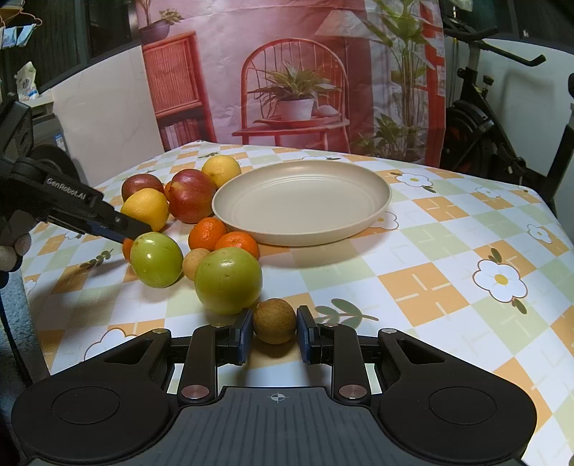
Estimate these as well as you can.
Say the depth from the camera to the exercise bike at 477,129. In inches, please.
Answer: 32.4 inches
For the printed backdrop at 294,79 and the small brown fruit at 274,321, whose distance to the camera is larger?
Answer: The printed backdrop
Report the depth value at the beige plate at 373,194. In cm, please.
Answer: 29.1 centimetres
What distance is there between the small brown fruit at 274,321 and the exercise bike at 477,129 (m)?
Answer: 1.255 metres
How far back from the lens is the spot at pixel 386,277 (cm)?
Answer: 19.7 centimetres
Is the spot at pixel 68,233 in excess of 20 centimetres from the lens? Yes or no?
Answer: Yes
